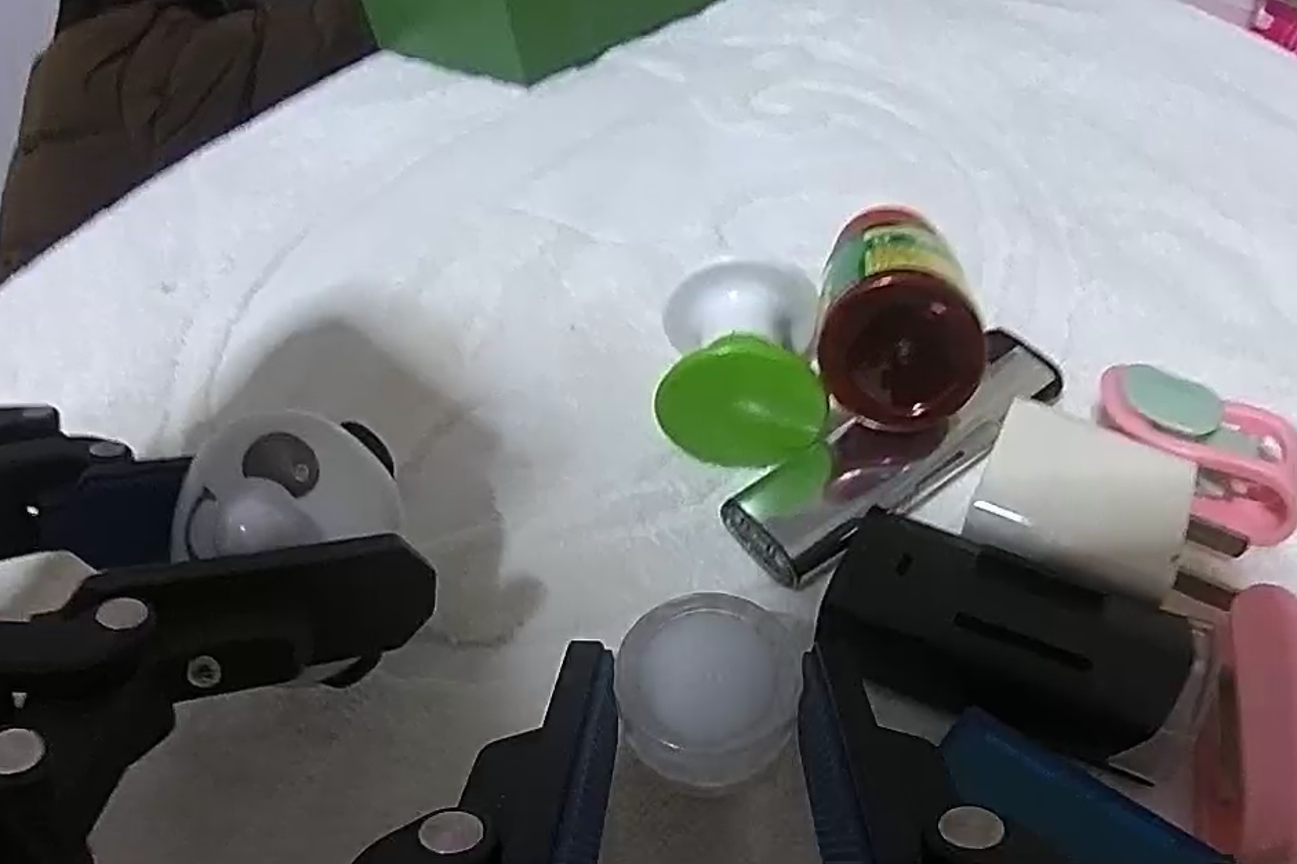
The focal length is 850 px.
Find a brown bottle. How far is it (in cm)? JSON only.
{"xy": [897, 338], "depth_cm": 14.7}
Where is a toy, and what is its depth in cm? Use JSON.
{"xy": [290, 485], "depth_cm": 12.0}
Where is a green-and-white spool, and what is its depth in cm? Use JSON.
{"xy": [737, 371], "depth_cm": 15.3}
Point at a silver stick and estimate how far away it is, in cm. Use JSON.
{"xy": [883, 485], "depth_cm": 15.7}
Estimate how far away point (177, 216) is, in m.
0.277
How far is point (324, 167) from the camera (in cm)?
27.9
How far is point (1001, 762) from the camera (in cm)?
11.3
